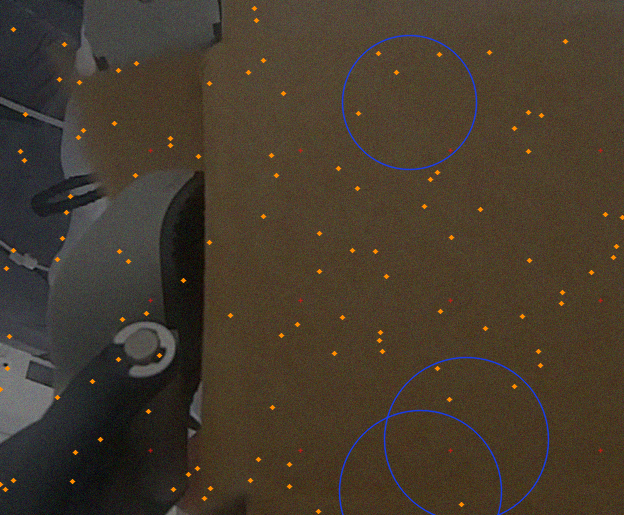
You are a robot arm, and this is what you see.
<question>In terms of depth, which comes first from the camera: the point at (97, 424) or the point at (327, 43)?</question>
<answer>The point at (97, 424)</answer>
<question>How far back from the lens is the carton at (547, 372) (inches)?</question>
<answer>3.0 inches</answer>
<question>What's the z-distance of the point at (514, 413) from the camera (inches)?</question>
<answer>2.8 inches</answer>
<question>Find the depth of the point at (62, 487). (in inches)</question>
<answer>2.7 inches</answer>
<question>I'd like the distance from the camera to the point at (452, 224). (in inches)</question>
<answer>3.5 inches</answer>
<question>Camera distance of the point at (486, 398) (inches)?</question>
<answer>2.9 inches</answer>
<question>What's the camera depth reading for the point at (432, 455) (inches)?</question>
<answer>2.7 inches</answer>
